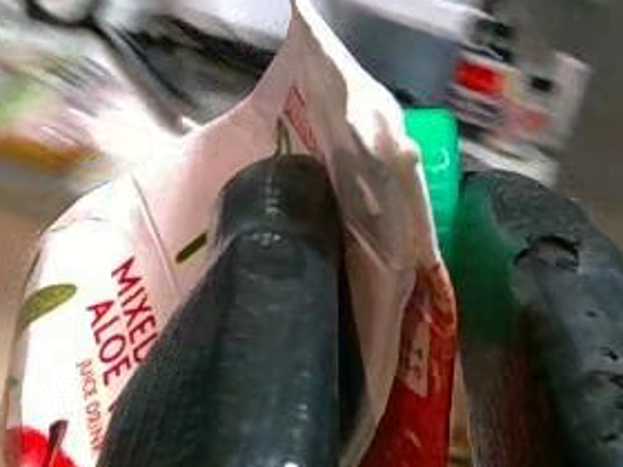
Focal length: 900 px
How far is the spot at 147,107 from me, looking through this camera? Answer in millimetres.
Roughly 615 mm.
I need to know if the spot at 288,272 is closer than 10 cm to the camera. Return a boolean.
true
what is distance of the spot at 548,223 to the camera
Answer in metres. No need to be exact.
The camera is 0.08 m from the spot at 548,223.
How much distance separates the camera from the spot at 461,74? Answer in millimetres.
Its depth is about 941 mm.
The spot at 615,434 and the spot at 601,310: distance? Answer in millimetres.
Roughly 10 mm.
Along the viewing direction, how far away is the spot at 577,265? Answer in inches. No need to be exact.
Around 3 in.
